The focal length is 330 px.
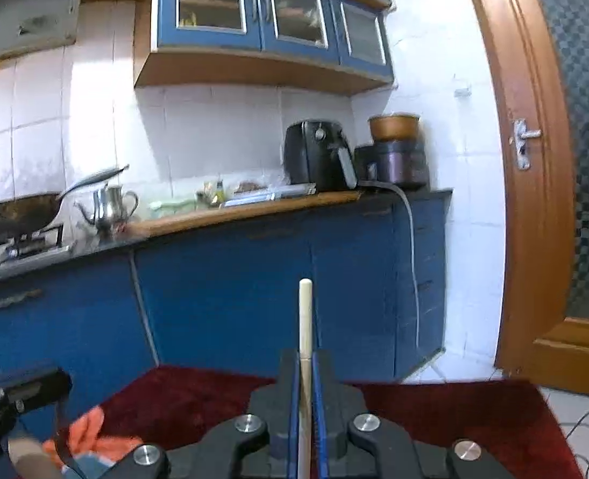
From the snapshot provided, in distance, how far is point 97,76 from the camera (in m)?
0.95

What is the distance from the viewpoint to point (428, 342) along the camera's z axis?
1355 mm

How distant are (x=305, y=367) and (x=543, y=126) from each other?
123.0 centimetres

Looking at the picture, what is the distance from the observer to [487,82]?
41.91 inches

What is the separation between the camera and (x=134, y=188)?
107.3cm

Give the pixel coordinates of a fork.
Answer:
(61, 435)

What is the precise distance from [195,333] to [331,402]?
700 millimetres

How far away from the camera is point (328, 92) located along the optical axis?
156.1 cm

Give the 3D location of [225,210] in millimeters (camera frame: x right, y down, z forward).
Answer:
(-156, -68, 739)

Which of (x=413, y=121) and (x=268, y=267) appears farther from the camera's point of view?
(x=413, y=121)

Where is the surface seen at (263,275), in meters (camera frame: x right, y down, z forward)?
(-0.077, 0.091, 0.824)

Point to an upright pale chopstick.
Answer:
(305, 311)

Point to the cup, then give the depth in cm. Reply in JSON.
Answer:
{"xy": [89, 469], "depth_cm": 14.5}

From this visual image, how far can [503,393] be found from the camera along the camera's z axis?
300 millimetres

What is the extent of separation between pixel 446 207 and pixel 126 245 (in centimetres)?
125.3

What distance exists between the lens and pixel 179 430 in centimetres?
31.4

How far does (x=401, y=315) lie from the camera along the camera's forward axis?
3.929 feet

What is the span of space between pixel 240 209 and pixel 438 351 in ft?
4.04

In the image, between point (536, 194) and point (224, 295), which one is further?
point (536, 194)

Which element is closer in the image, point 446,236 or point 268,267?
point 268,267
